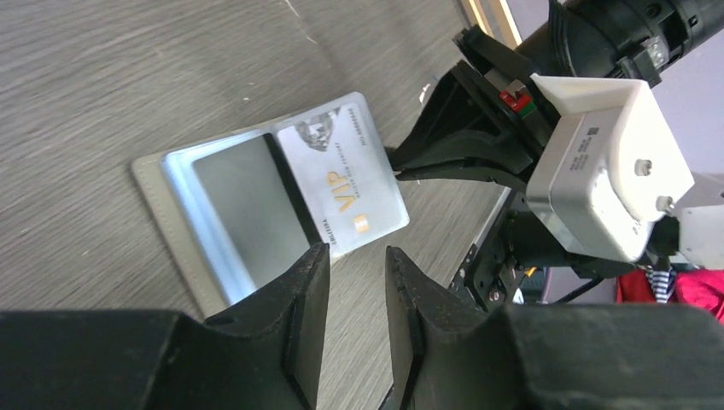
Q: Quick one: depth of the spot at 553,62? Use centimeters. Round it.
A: Approximately 18 cm.
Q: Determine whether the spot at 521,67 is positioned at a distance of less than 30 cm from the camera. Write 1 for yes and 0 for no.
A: 1
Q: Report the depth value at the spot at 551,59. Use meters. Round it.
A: Approximately 0.18 m.
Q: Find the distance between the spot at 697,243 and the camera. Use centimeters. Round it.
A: Approximately 13 cm.
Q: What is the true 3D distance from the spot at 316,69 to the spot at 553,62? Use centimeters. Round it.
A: Approximately 16 cm.
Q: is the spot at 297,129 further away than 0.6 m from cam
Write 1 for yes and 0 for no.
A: 0
